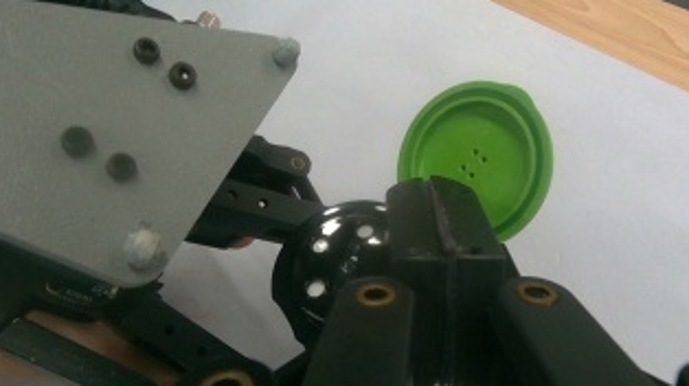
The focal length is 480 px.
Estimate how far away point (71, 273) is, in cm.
9.3
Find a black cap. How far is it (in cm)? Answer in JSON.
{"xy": [330, 257], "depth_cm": 11.6}
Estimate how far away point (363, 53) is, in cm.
32.4
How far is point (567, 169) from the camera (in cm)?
24.8
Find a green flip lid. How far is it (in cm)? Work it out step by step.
Location: (477, 152)
Opposite edges: (420, 111), (549, 186)
Apparent size = sqrt((549 - 420)**2 + (186 - 111)**2) = 149 px
Actual size ~ 3.7 cm
Distance from the camera = focal length * actual size / apparent size = 480 * 3.7 / 149 = 11.9 cm
